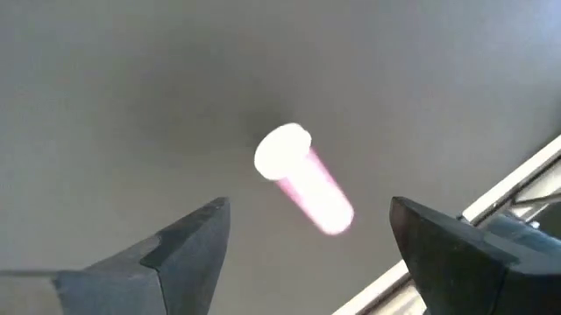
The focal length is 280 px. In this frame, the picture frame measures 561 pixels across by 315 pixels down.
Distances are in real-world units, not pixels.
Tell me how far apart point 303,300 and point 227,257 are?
0.078m

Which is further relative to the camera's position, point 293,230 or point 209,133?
point 293,230

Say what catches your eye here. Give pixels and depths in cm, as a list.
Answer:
- toppled pink bottle (303, 178): 14.5 cm

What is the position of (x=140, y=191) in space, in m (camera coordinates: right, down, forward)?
(-0.070, 0.015, 0.139)

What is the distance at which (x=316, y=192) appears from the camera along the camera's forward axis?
15.1 cm

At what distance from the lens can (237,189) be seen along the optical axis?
6.10 inches

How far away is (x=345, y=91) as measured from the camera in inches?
5.90

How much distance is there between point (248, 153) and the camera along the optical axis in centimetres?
14.8

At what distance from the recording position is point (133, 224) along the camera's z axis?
14.5 centimetres

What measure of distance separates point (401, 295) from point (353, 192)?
12.7cm

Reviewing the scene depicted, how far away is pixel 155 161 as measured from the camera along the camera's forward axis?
13.5 centimetres

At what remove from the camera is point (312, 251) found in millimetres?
192

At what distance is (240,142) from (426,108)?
0.114m

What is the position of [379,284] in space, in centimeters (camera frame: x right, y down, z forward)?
(7.9, 10.2, 23.1)

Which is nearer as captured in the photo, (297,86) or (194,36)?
(194,36)

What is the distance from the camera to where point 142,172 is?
0.445 feet

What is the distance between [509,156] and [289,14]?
20.1cm

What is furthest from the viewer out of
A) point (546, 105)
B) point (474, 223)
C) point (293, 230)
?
point (474, 223)
